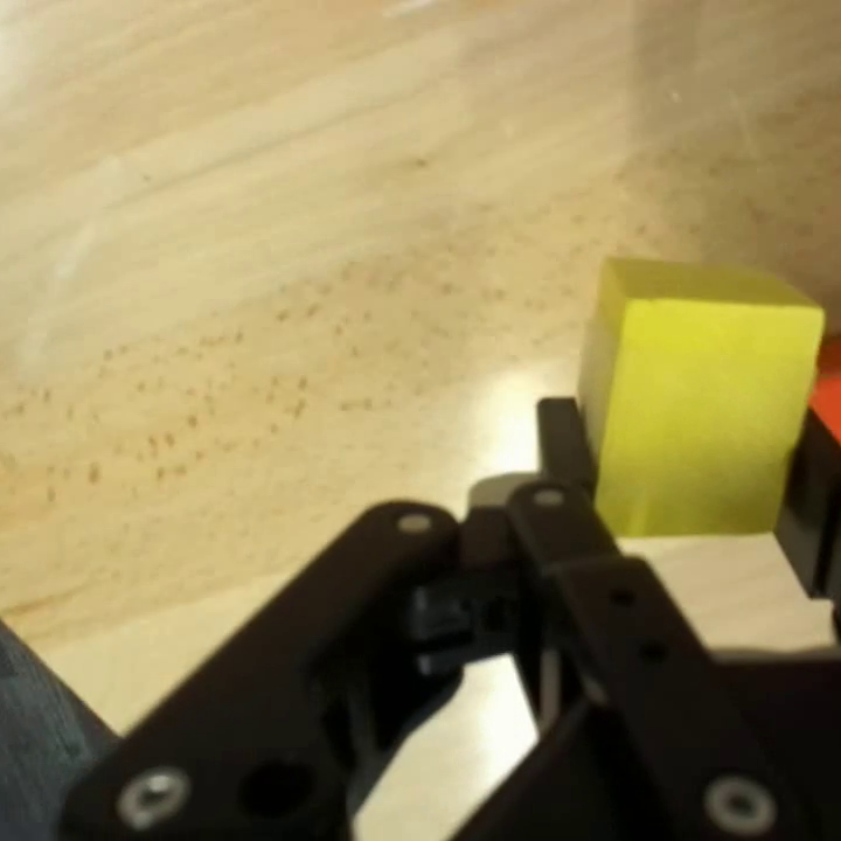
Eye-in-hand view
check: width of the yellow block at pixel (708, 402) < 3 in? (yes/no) Yes
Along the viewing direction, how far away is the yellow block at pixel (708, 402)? 5.8 in
